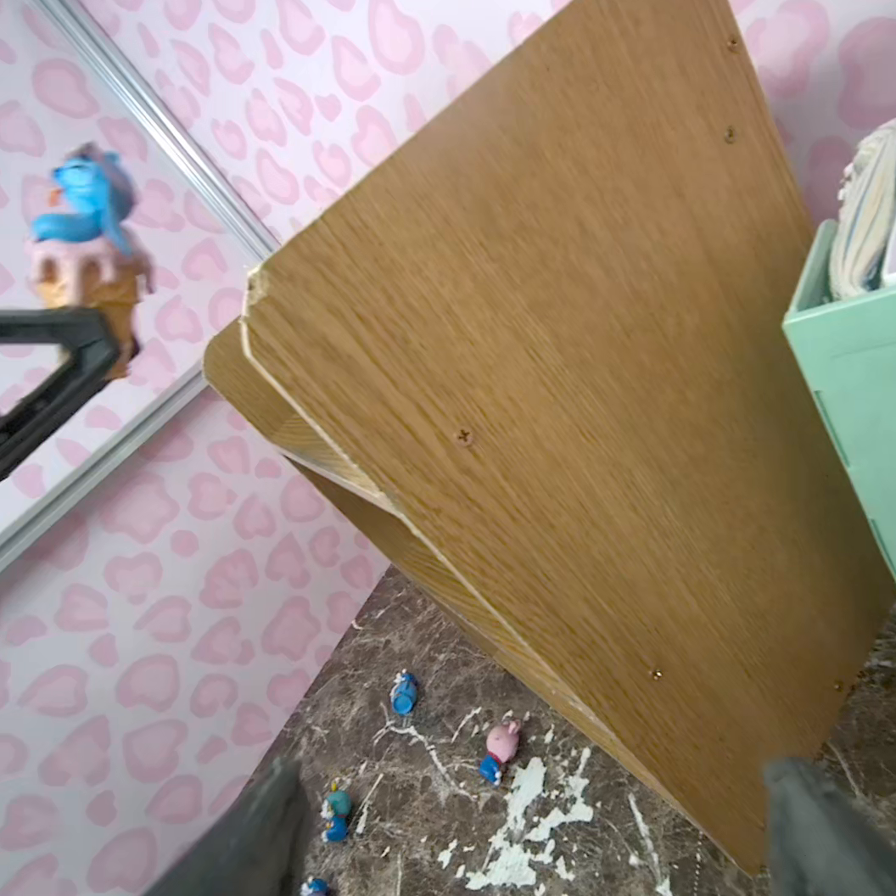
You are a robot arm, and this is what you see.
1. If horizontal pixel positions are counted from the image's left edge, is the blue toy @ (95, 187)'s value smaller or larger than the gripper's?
Smaller.
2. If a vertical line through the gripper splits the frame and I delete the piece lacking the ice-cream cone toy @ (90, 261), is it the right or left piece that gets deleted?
Right.
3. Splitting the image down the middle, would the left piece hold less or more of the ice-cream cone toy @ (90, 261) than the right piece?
More.
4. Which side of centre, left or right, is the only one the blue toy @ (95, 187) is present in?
Left.
